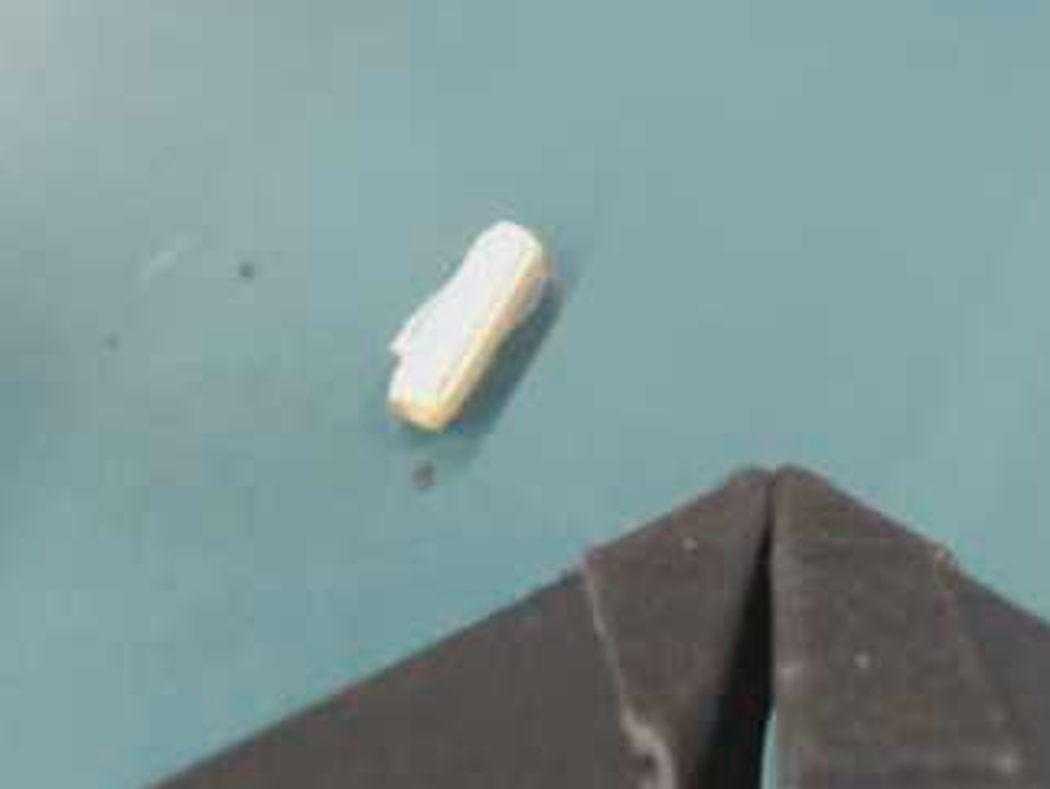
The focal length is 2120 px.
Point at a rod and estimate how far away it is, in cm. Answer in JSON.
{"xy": [467, 324], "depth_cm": 22.3}
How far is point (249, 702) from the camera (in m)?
0.209
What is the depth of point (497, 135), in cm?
23.9
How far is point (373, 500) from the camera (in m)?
0.219
